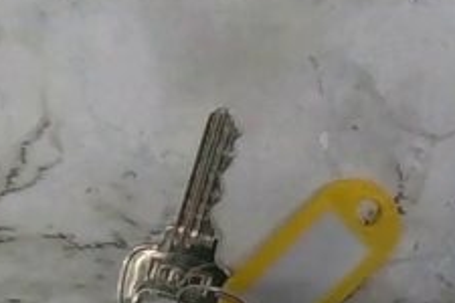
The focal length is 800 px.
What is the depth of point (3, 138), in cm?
16.7
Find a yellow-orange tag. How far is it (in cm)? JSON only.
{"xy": [344, 233], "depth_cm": 18.2}
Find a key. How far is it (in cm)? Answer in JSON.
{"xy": [170, 283], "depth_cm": 18.1}
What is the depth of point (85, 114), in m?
0.168
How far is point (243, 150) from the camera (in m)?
0.174
